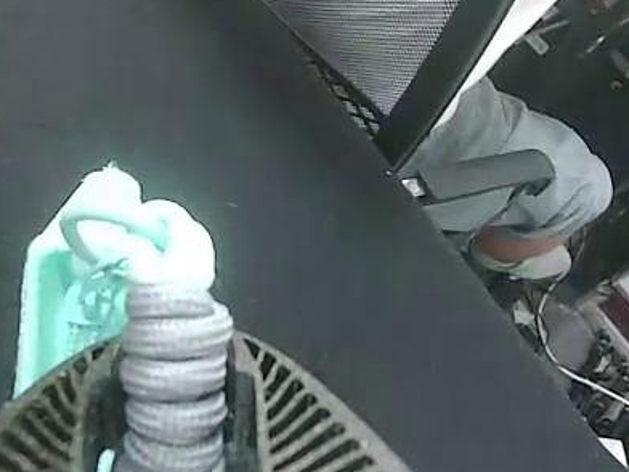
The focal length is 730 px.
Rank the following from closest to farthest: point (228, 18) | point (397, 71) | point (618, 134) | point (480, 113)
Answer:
point (228, 18) → point (397, 71) → point (480, 113) → point (618, 134)

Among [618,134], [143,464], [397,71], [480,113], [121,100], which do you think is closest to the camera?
[143,464]

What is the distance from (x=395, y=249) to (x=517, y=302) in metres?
1.280

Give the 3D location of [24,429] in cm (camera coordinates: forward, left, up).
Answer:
(9.4, 3.9, -2.6)

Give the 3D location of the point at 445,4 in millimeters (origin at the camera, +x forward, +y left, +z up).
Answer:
(557, -95, 171)

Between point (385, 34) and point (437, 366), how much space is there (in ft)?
0.987

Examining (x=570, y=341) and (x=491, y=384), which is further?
(x=570, y=341)

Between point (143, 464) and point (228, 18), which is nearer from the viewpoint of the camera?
point (143, 464)

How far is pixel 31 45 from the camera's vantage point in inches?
17.22

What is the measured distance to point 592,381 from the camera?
1697 mm

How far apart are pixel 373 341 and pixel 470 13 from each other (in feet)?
0.816

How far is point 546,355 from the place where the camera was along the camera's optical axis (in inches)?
66.09

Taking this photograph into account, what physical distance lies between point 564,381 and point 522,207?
0.718 meters

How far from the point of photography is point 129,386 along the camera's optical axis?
108 millimetres

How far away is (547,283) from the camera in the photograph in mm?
1801

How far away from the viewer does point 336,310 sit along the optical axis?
456mm

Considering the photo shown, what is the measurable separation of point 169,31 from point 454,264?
260mm

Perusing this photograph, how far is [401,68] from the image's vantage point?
25.44 inches

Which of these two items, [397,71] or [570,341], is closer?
[397,71]

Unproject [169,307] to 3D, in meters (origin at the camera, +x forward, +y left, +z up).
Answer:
(0.107, 0.022, -0.011)

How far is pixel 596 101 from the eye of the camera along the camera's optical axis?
1.688 m

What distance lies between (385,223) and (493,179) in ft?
1.238

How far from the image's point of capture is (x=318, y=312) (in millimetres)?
448
